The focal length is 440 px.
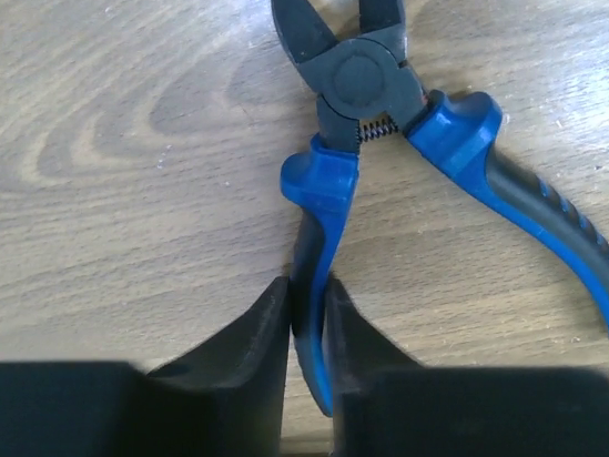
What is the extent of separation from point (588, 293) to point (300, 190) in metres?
0.103

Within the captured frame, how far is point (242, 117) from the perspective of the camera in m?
0.123

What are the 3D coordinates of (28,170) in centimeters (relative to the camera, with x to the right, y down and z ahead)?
(-8.9, -1.9, 14.4)

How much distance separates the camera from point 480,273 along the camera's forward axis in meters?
0.138

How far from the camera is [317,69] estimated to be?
96mm

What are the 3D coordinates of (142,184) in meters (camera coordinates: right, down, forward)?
(-0.051, -0.014, 0.140)

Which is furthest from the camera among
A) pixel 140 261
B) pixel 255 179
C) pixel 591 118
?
pixel 140 261

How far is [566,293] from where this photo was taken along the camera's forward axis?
137 mm

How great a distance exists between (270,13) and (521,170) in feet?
0.251

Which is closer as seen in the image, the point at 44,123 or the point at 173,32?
the point at 173,32

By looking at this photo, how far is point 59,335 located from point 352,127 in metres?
0.159

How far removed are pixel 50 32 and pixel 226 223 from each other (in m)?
0.071

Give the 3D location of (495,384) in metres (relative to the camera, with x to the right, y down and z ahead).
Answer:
(0.014, 0.012, 0.031)

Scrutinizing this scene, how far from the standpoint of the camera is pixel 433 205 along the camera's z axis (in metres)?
0.128

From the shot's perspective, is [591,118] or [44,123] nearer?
[591,118]

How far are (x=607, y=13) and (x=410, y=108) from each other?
51mm

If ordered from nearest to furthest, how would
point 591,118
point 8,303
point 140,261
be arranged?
point 591,118, point 140,261, point 8,303

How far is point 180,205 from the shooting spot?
14.2cm

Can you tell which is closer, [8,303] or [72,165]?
[72,165]

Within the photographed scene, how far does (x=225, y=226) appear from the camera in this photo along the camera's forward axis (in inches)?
5.67

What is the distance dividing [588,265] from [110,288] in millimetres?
162

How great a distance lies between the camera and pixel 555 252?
12.0 centimetres

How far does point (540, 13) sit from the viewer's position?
0.098m
